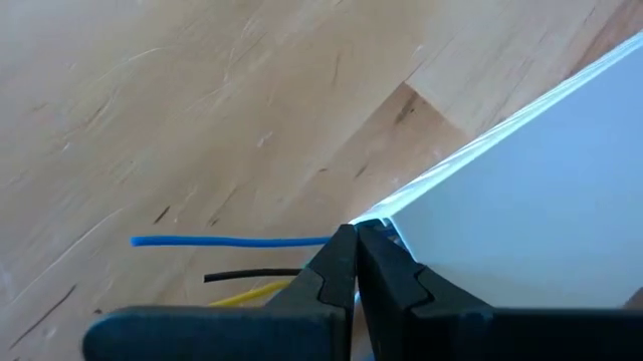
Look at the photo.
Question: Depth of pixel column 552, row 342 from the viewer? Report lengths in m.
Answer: 0.035 m

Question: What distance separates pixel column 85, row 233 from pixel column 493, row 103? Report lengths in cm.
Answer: 16.9 cm

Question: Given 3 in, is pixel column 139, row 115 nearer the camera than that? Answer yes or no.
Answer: No

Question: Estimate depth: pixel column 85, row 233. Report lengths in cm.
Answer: 10.4 cm

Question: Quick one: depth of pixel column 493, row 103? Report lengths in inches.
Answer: 5.8 in

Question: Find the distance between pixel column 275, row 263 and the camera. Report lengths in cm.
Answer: 11.3 cm

